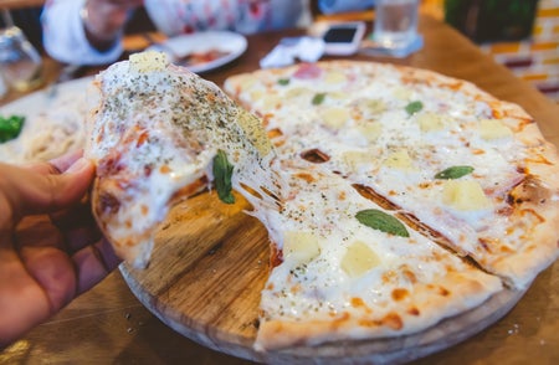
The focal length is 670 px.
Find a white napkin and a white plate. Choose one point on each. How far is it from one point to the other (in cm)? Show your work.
White napkin: pixel (293, 52), depth ≈ 115.6 cm
White plate: pixel (204, 46), depth ≈ 126.2 cm
Offset in the image plane ≈ 17.0 cm
Depth offset = 126.2 − 115.6 = 10.6 cm
Total distance = √(offset in the image plane² + depth offset²) = √(17.0² + 10.6²) = 20.0 cm
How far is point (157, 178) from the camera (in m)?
0.598
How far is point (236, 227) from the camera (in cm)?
72.7
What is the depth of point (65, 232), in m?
0.687
